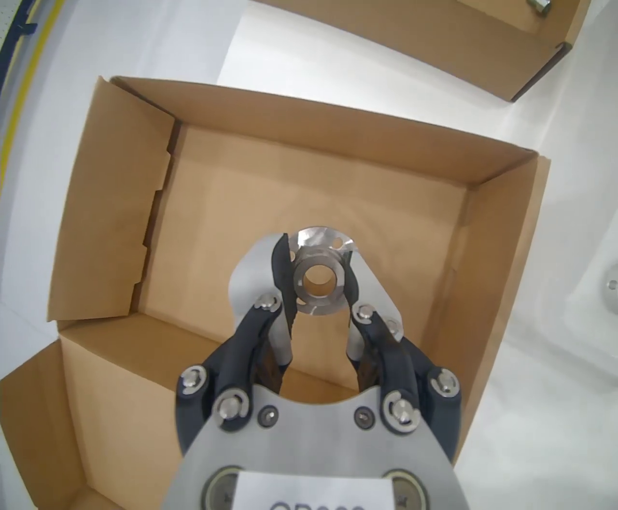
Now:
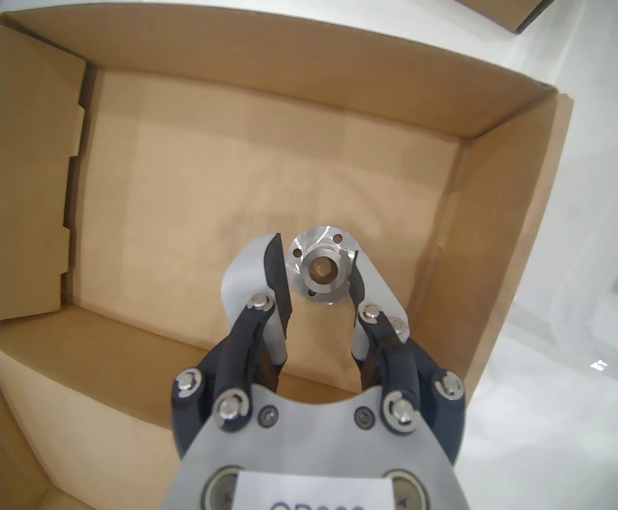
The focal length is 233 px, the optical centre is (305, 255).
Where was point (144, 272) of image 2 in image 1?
[204, 285]
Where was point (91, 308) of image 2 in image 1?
[153, 315]
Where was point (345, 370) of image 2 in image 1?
hidden
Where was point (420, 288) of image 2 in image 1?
[438, 305]
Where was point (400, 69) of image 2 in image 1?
[420, 140]
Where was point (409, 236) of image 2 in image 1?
[427, 261]
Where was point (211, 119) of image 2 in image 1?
[270, 167]
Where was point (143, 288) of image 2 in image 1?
[201, 299]
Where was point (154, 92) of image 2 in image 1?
[227, 145]
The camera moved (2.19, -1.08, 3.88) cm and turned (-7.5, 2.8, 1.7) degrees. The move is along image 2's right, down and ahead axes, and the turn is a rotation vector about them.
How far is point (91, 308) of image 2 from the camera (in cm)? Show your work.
Match in image 1: (153, 315)
Lens distortion: too large to triangulate
Estimated depth ≈ 19.7 cm
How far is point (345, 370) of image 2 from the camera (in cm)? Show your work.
Match in image 1: hidden, so can't triangulate
Estimated depth ≈ 18.3 cm
